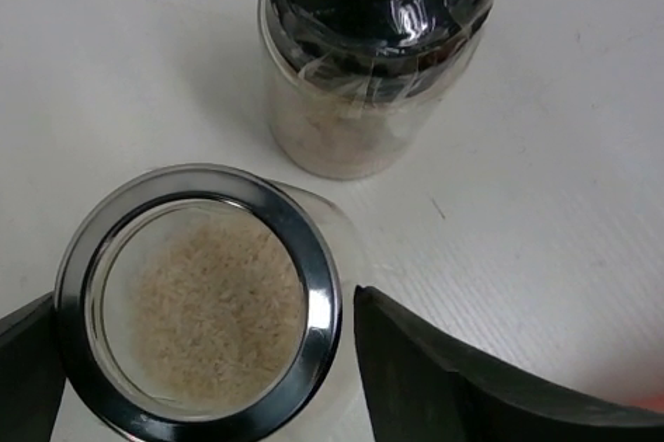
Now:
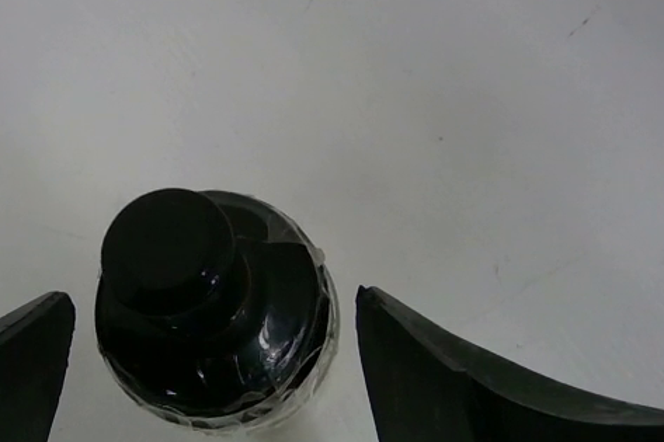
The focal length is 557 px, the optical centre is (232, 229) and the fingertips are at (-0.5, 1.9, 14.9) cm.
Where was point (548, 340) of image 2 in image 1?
[622, 101]
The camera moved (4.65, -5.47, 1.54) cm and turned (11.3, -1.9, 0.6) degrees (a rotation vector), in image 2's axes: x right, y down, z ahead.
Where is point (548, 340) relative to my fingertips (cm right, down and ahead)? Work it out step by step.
In image 1: (622, 101)
Lens distortion: small
Without the rotation = (622, 101) rotated by (-11.3, 1.9, -0.6) degrees = (639, 207)
Disparity in y = 207 - 340 = -133 px
Pixels from centre = 207 - 229 = -22 px
Depth = (focal length × move down - pixels from centre × move ahead) / disparity = (557 × (-5.47) - (-22) × 1.54) / (-133) = (-3046.79 - (-33.88)) / (-133) = -3012.91 / (-133) = 22.7 cm
Right of the camera = (x - centre x) × depth / focal length = (548 - 232) × 22.7 / 557 = 12.9 cm
Down from the camera = (y - centre y) × depth / focal length = (340 - 229) × 22.7 / 557 = 4.5 cm
Offset = (right, down, depth) - fingertips = (12.9, 4.5, 22.7) - (-0.5, 1.9, 14.9) = (13.4, 2.6, 7.8) cm
Between the fingers? no
